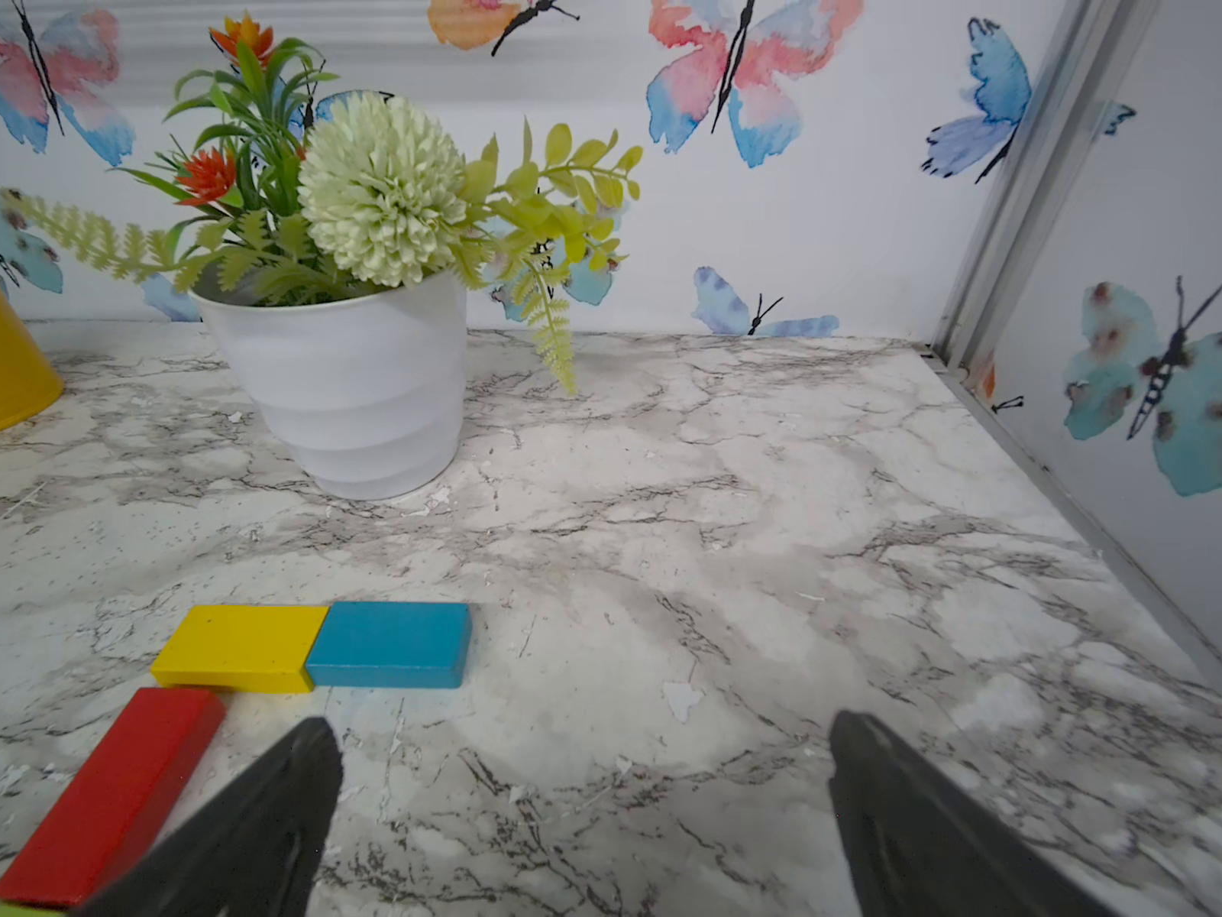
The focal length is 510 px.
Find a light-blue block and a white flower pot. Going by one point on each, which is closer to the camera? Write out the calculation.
Light-blue block: pixel (383, 644), depth ≈ 20.8 cm
White flower pot: pixel (353, 374), depth ≈ 23.1 cm
Compare the depths: 20.8 < 23.1
Closer to the camera: light-blue block
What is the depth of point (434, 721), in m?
0.199
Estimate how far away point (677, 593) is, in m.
0.245
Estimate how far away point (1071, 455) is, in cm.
35.6
